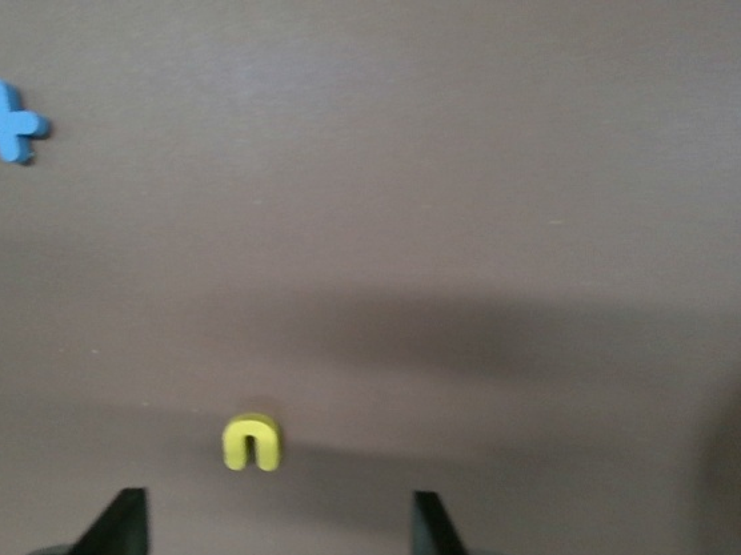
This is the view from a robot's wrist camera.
**to reach the blue cross near (7, 119) do the jaws go right? Return a boolean.**
False

**in the cam frame, jaws up or down toward the blue cross near (7, 119)**
Up.

**How far is it, along the gripper's heading, from the fingertips to the blue cross near (7, 119)?**
2.1 in.

